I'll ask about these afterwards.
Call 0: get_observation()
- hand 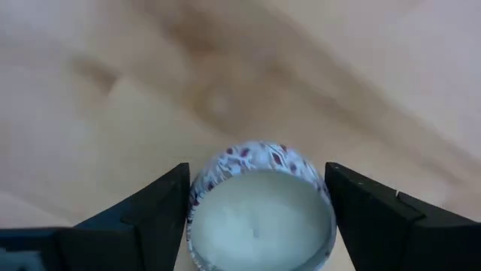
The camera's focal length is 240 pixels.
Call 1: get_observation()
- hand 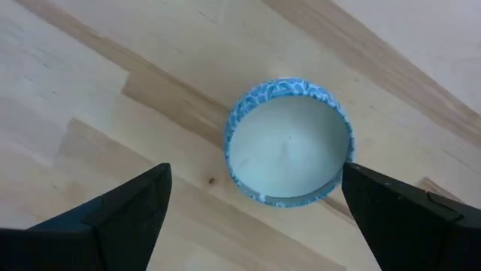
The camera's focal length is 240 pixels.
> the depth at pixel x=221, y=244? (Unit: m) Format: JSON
{"estimate_m": 0.178}
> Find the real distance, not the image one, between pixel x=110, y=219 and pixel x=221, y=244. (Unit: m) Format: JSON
{"estimate_m": 0.130}
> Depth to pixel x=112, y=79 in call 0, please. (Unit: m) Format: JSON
{"estimate_m": 0.113}
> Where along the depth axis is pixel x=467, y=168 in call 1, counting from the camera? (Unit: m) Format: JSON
{"estimate_m": 0.143}
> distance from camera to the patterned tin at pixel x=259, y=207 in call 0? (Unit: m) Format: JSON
{"estimate_m": 0.098}
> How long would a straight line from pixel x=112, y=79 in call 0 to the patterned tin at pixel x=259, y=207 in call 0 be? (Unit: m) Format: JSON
{"estimate_m": 0.088}
